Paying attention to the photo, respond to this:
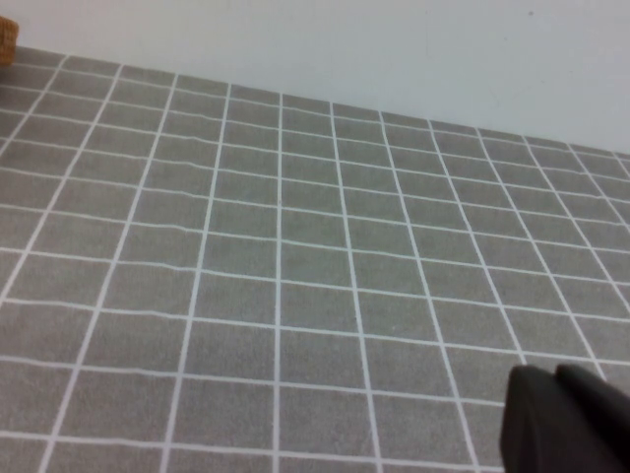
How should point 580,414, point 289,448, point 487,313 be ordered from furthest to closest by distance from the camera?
point 487,313 → point 289,448 → point 580,414

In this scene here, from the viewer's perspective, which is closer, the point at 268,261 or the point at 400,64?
the point at 268,261

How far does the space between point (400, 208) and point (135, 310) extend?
6.40 inches

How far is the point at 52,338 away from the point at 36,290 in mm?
24

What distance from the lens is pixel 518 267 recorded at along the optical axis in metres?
0.32

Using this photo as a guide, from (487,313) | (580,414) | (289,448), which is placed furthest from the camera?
(487,313)

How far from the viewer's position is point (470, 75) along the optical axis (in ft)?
1.28

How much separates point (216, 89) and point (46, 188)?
14.3 cm

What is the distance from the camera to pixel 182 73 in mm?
380

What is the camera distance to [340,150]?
0.36m

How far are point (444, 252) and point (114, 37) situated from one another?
23.6 centimetres

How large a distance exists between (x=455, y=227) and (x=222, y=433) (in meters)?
0.18

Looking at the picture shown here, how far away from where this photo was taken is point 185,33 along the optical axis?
0.36 meters

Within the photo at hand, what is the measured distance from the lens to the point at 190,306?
0.24 m

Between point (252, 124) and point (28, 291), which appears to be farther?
point (252, 124)

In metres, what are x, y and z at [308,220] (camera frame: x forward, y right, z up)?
(0.304, 0.001, 0.012)

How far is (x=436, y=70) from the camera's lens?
15.18 inches

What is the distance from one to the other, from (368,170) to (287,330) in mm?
141

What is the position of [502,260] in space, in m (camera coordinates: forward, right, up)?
(0.318, 0.105, -0.010)

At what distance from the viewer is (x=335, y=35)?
369 millimetres

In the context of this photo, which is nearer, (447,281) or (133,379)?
(133,379)

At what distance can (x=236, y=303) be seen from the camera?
0.25 metres

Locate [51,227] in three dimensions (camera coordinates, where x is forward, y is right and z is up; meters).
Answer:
(0.254, -0.108, 0.007)
